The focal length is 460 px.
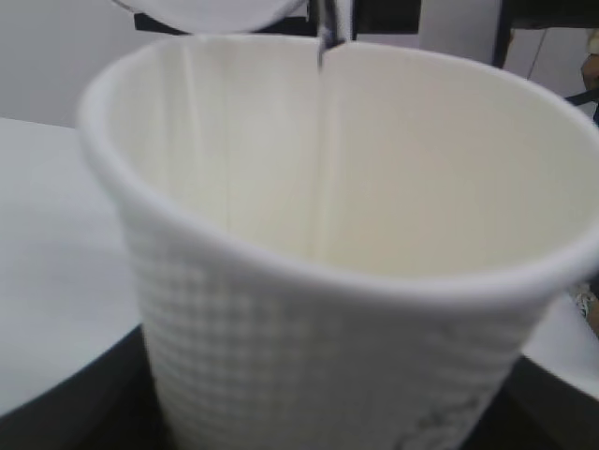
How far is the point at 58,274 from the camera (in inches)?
11.69

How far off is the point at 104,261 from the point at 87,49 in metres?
0.377

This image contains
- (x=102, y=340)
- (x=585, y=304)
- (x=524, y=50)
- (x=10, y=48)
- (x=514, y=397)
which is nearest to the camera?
(x=514, y=397)

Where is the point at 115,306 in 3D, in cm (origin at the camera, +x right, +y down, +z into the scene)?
(-11.1, 5.8, 27.9)

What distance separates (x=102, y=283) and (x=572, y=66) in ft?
2.735

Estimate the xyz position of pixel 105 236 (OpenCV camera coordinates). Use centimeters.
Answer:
(-14.2, 2.0, 34.0)

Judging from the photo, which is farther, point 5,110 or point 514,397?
point 5,110

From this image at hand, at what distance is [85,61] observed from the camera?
0.584m

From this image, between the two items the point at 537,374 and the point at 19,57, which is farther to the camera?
the point at 19,57

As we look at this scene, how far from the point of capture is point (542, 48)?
823 millimetres

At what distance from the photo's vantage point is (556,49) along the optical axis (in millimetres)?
809

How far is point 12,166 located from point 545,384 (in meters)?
0.456

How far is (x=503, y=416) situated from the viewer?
6.5 centimetres

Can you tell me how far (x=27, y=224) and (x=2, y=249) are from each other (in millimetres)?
34

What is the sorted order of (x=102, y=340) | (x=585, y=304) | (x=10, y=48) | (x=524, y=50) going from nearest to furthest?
(x=102, y=340) → (x=585, y=304) → (x=10, y=48) → (x=524, y=50)

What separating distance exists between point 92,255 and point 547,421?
313mm

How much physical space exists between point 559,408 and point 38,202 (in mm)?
391

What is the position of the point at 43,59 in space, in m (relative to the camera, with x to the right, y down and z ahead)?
(-0.314, -0.184, 0.570)

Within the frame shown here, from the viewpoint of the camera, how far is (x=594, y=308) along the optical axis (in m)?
0.342

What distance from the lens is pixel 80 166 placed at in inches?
16.92

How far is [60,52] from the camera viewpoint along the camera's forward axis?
573 mm

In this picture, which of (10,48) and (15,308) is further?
(10,48)

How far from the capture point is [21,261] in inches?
11.95
